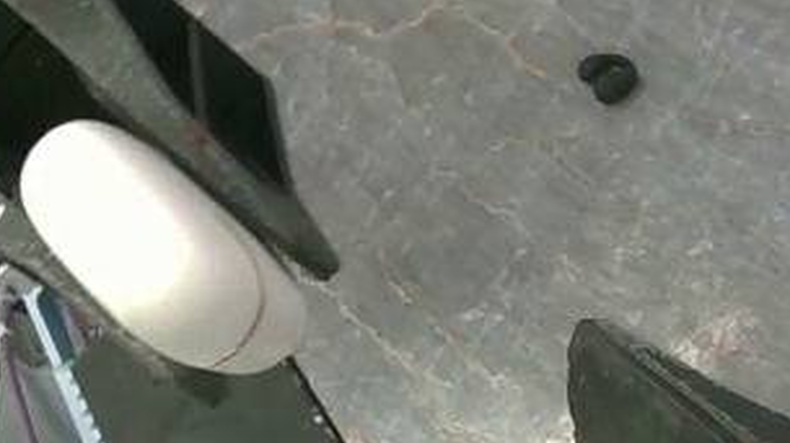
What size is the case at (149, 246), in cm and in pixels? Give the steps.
Physical size: about 5.5 cm
Opposite edges: (35, 146), (277, 360)
Apparent size = sqrt((277 - 35)^2 + (360 - 146)^2) = 323 px
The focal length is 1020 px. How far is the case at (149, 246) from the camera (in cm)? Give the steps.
Depth = focal length * physical size / apparent size = 1020 * 5.5 / 323 = 17.4 cm
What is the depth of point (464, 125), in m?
0.496
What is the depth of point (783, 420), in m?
0.103
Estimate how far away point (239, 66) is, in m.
0.235
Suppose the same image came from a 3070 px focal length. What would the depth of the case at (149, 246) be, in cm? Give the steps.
Depth = focal length * physical size / apparent size = 3070 * 5.5 / 323 = 52.3 cm
